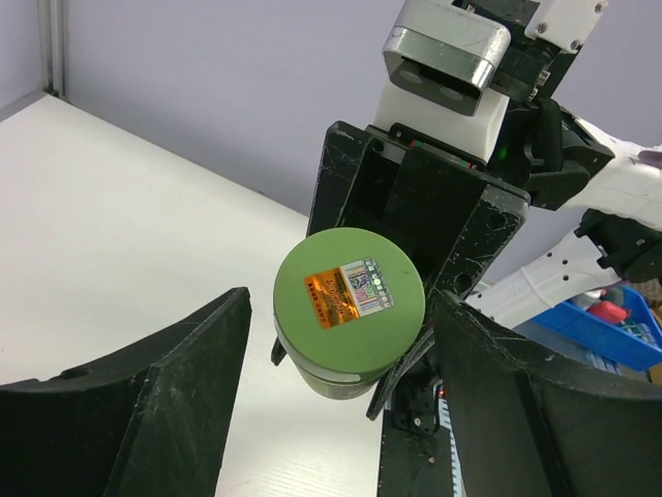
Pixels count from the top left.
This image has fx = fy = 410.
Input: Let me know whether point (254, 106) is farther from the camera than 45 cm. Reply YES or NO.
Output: YES
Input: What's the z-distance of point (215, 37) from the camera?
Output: ~66.9 cm
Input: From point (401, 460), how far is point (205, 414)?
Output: ~53.0 cm
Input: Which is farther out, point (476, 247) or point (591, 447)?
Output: point (476, 247)
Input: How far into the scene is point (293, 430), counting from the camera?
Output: ~51.9 cm
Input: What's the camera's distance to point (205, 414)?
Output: ~10.2 cm
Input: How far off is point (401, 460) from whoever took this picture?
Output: ~55.4 cm
